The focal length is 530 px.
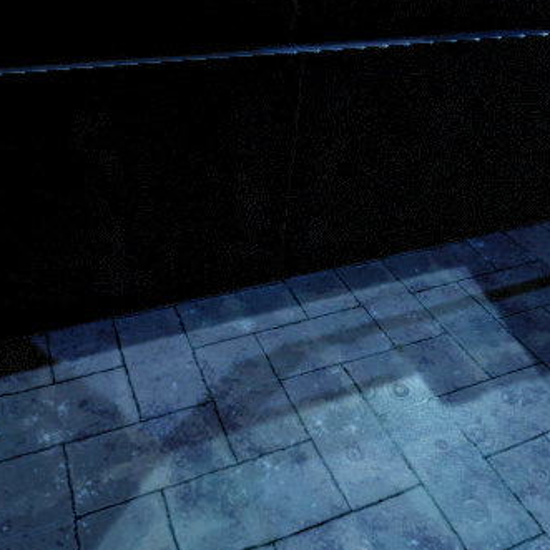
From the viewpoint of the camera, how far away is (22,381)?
3031 millimetres

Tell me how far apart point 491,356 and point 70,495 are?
263 centimetres

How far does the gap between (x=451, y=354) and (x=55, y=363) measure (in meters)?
2.48

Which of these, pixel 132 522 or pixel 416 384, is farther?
pixel 416 384

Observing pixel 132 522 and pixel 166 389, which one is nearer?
pixel 132 522

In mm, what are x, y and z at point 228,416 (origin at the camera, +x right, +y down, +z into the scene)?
(-272, 786, 2991)

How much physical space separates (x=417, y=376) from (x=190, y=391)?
139 centimetres

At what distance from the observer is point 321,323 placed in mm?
3633

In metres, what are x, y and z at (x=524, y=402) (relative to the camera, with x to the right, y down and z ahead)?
(1.46, 0.75, 3.27)

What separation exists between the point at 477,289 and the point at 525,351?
0.61 metres

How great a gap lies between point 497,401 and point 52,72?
9.94ft

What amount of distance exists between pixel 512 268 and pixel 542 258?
34cm

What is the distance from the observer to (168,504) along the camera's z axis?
257cm

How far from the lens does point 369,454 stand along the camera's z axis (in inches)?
114

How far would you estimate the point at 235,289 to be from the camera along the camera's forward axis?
3815 mm

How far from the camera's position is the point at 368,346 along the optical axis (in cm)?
351

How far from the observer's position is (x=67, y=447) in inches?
108

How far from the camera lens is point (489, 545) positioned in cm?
259

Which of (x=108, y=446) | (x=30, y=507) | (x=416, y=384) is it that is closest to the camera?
(x=30, y=507)

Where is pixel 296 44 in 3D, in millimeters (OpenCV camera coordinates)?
(113, -1323, 3007)

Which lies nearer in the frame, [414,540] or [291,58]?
[414,540]

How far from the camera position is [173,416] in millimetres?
2954

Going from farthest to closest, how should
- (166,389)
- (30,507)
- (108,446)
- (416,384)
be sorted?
(416,384) > (166,389) > (108,446) > (30,507)
